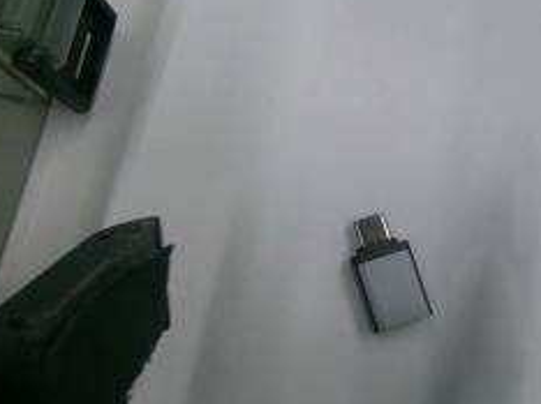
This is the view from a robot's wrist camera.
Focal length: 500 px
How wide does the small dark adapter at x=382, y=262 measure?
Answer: Maybe 1.4 centimetres.
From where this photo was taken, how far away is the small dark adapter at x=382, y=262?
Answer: The camera is 11.4 centimetres from the small dark adapter at x=382, y=262.
